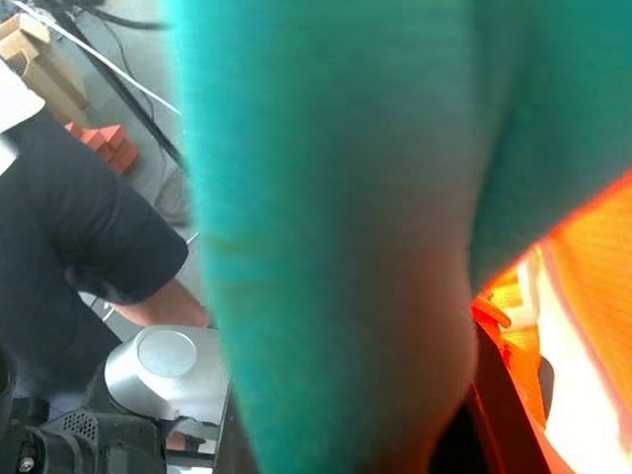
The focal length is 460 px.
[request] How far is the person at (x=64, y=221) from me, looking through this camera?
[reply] 25.2 in
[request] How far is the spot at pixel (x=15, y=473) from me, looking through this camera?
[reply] 10.5 in
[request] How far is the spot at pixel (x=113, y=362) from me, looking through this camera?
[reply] 16.1 in
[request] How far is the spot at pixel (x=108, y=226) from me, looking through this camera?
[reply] 27.4 in
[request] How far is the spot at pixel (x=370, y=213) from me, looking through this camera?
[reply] 2.1 in
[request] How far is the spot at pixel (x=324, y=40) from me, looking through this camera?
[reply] 1.9 in
